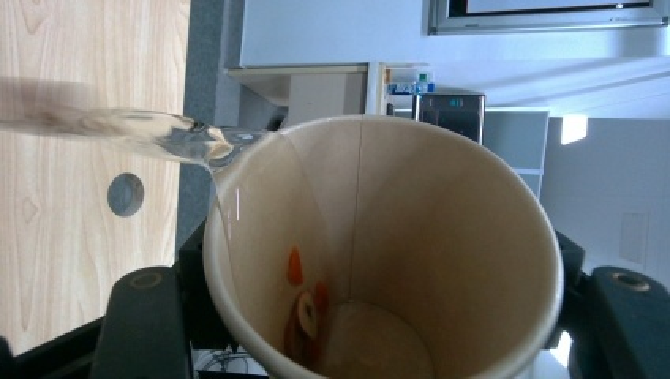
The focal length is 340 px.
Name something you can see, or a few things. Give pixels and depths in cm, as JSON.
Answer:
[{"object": "cup", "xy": [411, 237], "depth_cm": 12.2}]

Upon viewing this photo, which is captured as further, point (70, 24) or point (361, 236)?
point (70, 24)

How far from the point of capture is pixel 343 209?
12.3 cm

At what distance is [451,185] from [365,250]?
5.0 centimetres

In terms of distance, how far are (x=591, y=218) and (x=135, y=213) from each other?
2436 mm

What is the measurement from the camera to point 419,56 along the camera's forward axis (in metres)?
1.37

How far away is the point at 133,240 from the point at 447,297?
393mm

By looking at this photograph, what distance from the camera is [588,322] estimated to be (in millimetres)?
65

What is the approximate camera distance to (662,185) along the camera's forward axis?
1.93 meters

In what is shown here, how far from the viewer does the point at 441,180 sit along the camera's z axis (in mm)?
102

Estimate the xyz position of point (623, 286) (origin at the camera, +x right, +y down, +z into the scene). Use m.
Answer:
(0.053, 0.018, 0.062)

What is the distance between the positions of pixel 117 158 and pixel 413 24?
51.22 inches

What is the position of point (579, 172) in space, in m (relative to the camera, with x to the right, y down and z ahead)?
(1.467, -0.098, 2.039)

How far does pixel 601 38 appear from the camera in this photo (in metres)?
1.21

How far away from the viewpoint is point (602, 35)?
1.21 meters

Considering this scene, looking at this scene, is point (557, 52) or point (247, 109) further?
point (247, 109)

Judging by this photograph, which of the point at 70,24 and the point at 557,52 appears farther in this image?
the point at 557,52

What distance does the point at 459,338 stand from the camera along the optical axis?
0.10m
